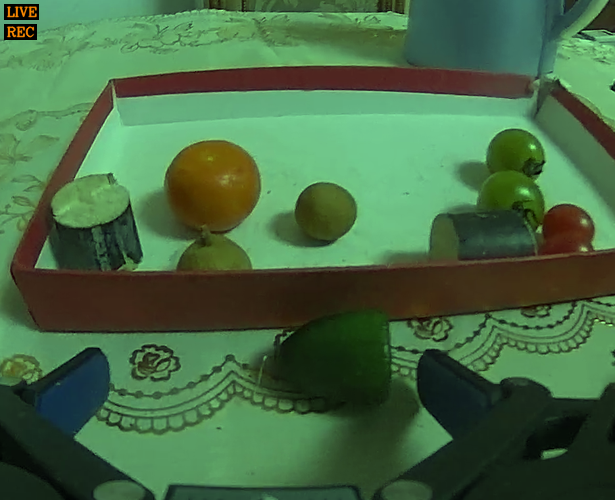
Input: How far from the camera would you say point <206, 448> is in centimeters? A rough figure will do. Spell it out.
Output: fourteen centimetres
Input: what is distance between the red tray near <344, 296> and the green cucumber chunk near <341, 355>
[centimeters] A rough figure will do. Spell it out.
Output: three centimetres
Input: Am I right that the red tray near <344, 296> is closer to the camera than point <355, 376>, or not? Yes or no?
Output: no
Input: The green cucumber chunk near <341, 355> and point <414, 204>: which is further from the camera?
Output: point <414, 204>
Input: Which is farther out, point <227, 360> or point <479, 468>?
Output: point <227, 360>
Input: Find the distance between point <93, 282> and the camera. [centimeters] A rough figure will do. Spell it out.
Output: fifteen centimetres
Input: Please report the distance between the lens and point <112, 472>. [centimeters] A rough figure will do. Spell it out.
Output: six centimetres
